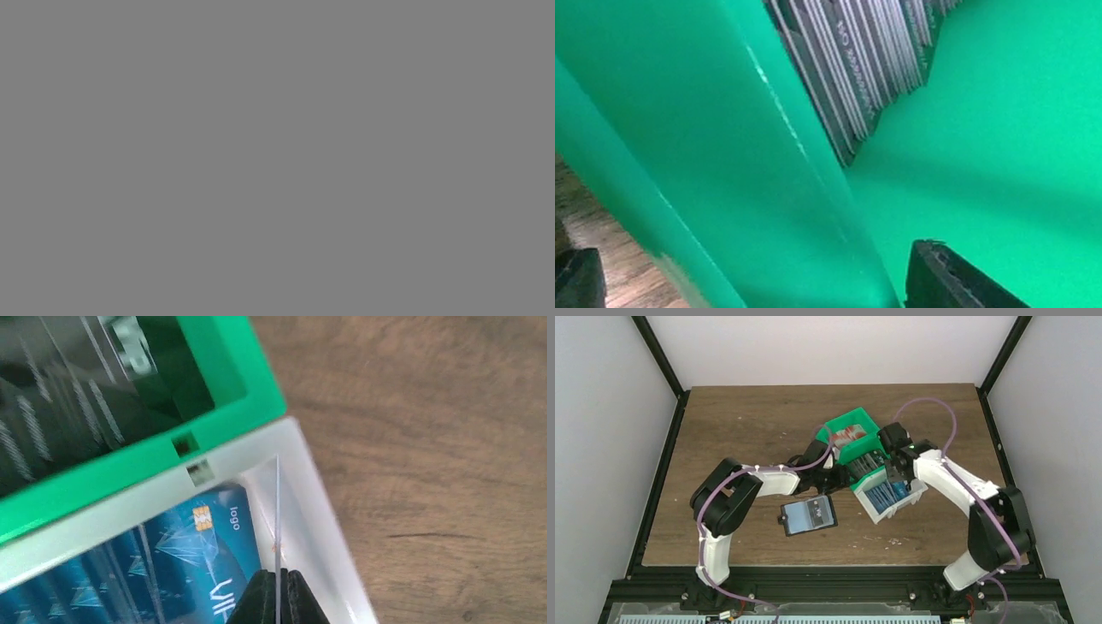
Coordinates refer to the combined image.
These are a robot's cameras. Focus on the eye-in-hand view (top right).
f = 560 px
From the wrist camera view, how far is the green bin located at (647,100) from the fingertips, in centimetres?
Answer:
5.0 centimetres
